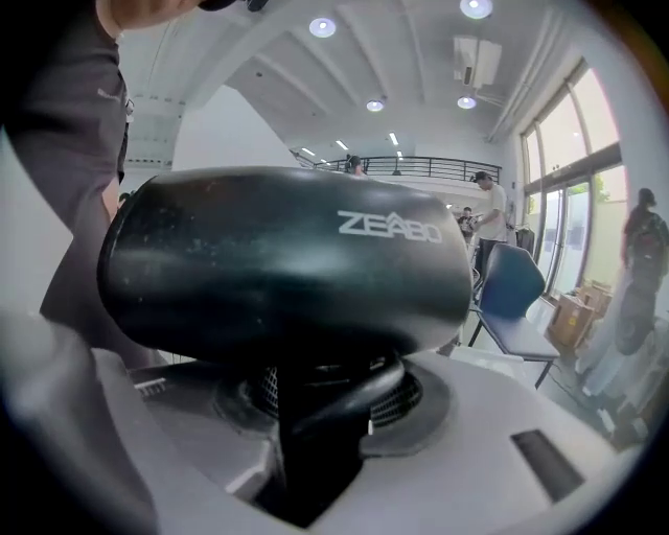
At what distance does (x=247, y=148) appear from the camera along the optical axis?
253.5 centimetres

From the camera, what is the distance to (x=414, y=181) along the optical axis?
16.343ft

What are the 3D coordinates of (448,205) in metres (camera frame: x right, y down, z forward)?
(4.884, -2.431, 5.665)

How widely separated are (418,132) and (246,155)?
564.3 cm

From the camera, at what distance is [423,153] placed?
4.559 meters

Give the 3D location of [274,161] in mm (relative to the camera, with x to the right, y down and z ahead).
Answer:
(-1491, -2487, 3364)

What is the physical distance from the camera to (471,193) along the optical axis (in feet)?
13.275

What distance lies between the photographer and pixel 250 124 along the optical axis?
7.879 feet

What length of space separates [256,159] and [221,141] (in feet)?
3.161

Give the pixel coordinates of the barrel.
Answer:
(294, 266)

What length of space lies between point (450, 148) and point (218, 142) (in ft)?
21.410

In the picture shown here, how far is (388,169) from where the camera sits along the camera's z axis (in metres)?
5.555

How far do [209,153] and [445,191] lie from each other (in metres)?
6.481

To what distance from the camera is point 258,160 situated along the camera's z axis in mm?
2916

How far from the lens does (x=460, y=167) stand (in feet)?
13.191
